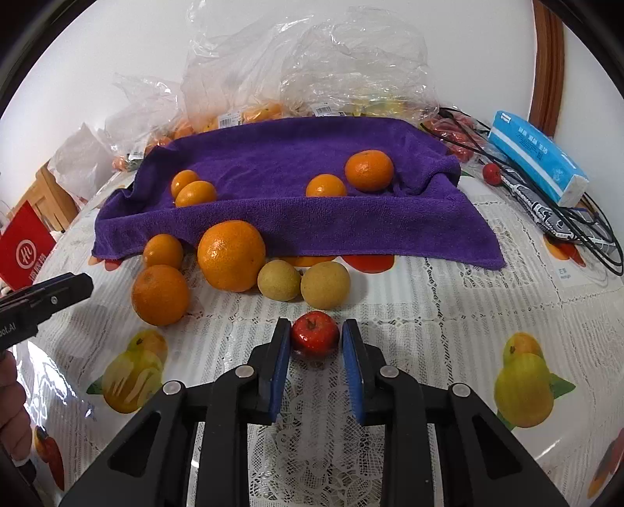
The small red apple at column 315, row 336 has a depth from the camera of 10.8 cm.
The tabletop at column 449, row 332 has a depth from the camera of 12.0 cm.
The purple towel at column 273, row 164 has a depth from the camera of 25.2 cm.
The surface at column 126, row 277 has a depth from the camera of 16.5 cm.
